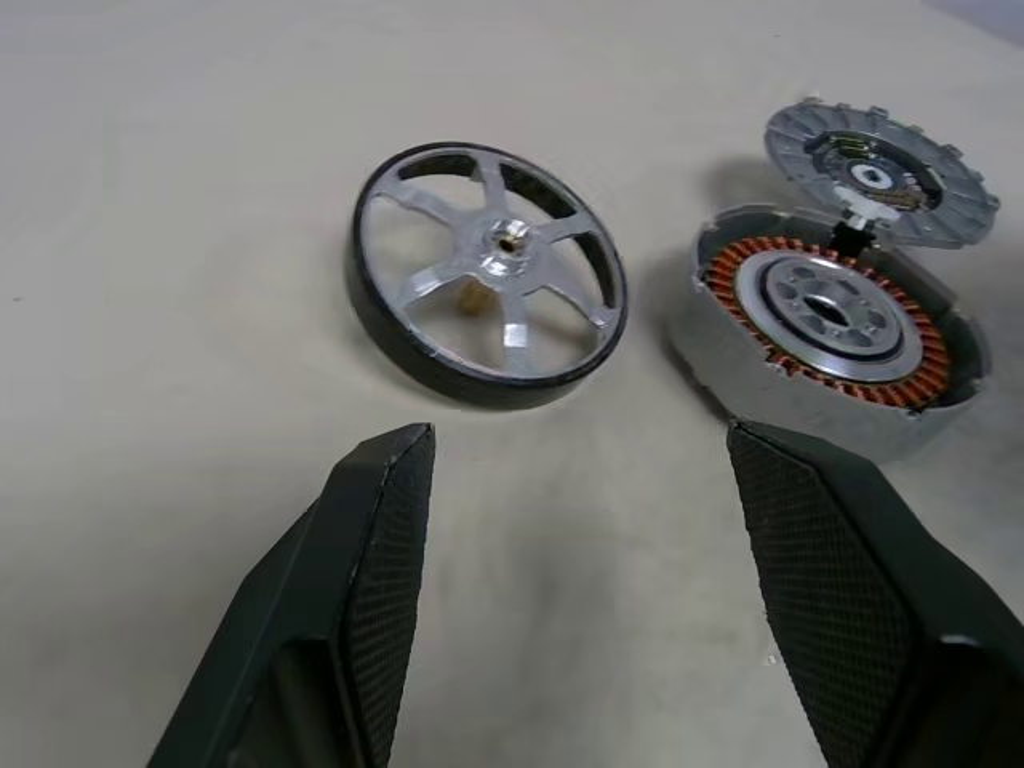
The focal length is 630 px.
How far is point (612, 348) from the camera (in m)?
0.173
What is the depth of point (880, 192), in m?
0.226
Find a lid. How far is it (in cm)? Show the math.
Position in the image: (872, 167)
Endpoints: (771, 117), (988, 230)
Size in the image = √((988 − 771)² + (230 − 117)²) = 245 px
Physical size ≈ 8.7 cm
Depth = focal length × physical size / size in the image = 630 × 8.7 / 245 = 22.4 cm
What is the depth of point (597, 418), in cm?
17.1
